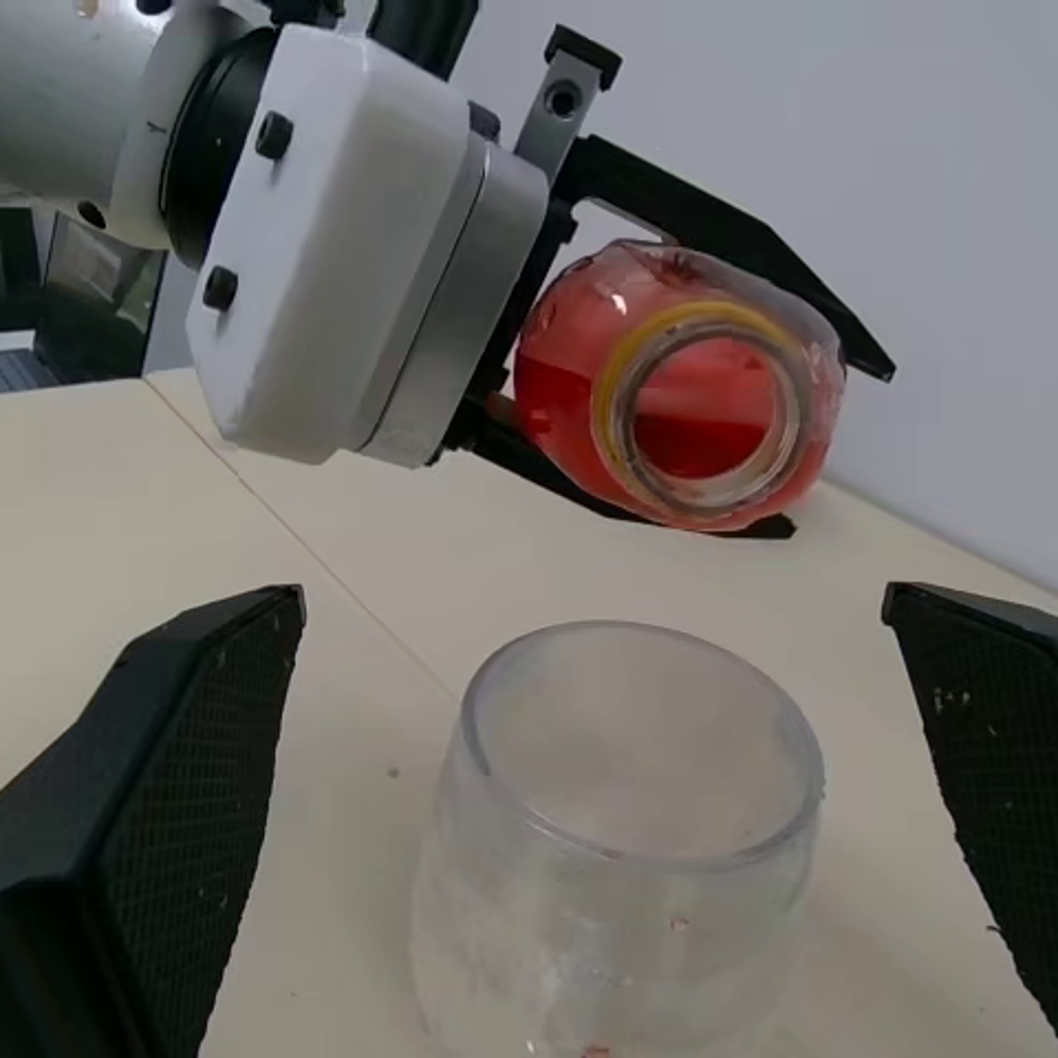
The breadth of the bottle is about 55 millimeters.
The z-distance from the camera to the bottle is 143 millimeters.
